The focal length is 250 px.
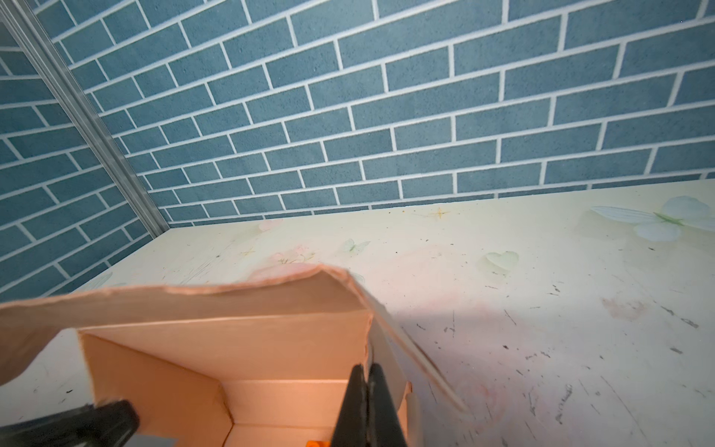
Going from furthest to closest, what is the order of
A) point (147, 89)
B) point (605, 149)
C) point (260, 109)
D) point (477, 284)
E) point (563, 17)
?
1. point (147, 89)
2. point (260, 109)
3. point (605, 149)
4. point (563, 17)
5. point (477, 284)

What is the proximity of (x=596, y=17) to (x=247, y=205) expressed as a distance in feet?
2.02

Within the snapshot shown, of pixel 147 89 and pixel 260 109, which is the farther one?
pixel 147 89

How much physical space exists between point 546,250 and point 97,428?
14.73 inches

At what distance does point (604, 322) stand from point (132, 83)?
775 mm

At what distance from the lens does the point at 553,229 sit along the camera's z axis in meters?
0.32

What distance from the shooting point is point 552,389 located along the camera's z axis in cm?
17.5

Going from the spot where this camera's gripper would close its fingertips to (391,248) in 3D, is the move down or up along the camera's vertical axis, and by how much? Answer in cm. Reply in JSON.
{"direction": "up", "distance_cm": 3.1}

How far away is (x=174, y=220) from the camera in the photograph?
0.65 metres

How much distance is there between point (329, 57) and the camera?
375 millimetres

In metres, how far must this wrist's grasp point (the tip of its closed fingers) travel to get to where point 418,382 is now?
0.13

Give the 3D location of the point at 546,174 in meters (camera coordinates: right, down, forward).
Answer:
(0.277, -0.085, 0.383)

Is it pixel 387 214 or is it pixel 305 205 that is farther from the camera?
pixel 305 205

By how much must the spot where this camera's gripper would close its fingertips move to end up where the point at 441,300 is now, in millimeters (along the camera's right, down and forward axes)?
(81, 13, 167)

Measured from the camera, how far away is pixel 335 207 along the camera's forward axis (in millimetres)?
507

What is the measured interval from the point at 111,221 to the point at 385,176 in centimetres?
63.2

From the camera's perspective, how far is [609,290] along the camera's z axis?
0.23 m

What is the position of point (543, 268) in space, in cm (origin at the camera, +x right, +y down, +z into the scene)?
(19.0, 3.4, 26.7)

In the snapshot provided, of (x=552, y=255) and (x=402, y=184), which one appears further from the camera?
(x=402, y=184)

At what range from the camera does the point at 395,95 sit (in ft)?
1.24

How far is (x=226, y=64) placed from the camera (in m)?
0.42

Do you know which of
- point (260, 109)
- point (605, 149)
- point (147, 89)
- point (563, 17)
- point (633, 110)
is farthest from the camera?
point (147, 89)

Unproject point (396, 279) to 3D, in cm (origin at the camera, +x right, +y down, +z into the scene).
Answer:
(3.9, 5.1, 30.0)

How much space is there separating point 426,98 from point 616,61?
22.1 centimetres

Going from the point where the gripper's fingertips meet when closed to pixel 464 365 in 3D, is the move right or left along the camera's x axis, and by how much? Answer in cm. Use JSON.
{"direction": "right", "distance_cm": 8.1}

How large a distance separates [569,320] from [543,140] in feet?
0.85

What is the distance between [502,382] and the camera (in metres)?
0.18
